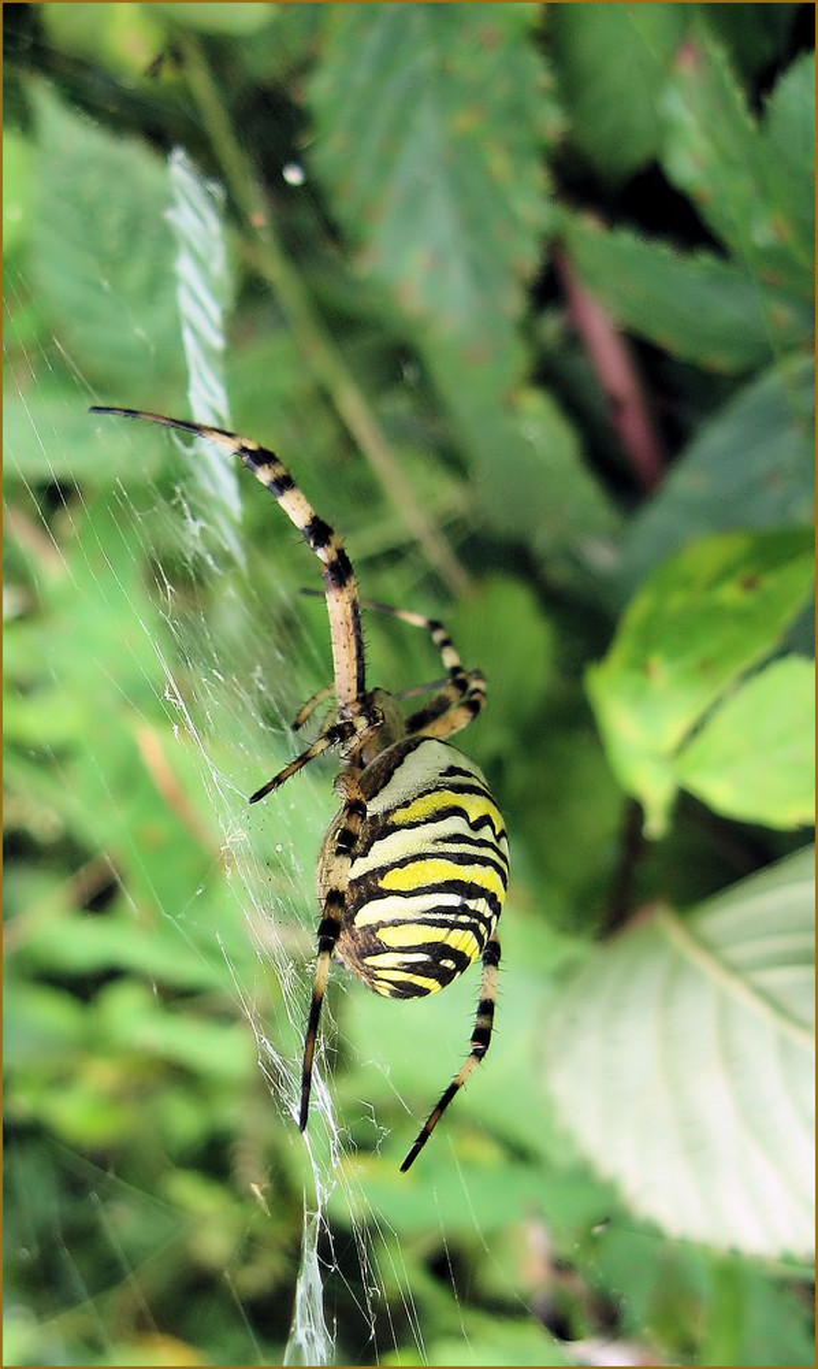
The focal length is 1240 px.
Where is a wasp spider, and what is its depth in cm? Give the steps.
Position in the image: (393, 808)
Opposite edges: (261, 446), (458, 1087)
Span in the image = √((458 - 261)² + (1087 - 446)²) = 671 px
Actual span ≈ 3.4 cm
Depth = focal length × actual span / span in the image = 1240 × 3.4 / 671 = 6.3 cm
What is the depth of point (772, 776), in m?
0.082
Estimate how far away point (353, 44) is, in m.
0.088
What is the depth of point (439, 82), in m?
0.088
